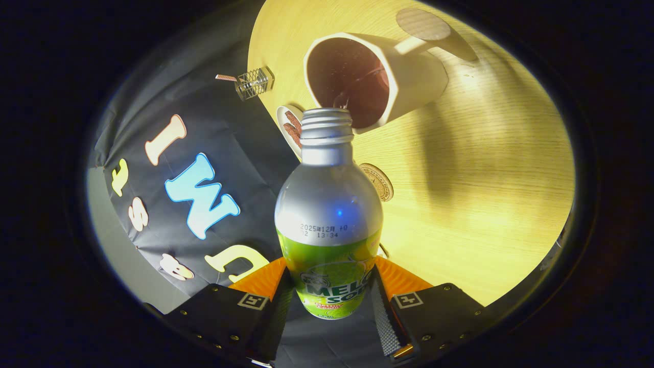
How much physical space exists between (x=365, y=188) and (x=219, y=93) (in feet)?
3.084

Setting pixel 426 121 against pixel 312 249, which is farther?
pixel 426 121

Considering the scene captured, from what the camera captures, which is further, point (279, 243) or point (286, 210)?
point (279, 243)

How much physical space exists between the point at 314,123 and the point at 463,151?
19.3 centimetres

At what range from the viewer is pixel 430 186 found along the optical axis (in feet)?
0.804

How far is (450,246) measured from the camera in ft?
0.858

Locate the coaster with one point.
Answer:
(377, 181)

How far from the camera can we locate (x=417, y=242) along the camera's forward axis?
1.156ft

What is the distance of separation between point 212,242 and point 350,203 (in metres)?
0.855

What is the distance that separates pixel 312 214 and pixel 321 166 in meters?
0.028

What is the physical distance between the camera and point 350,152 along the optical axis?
87mm

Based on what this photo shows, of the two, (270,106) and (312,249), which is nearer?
(312,249)

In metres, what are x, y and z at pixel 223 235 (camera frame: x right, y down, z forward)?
(-0.516, 0.245, 0.647)

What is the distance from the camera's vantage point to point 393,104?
0.081 m

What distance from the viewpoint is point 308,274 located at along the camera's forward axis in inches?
3.58

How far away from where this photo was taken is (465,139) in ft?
0.475

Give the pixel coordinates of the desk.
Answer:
[485,194]

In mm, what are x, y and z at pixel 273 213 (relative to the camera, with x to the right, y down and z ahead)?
(-266, 118, 721)

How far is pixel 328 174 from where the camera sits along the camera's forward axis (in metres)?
0.083
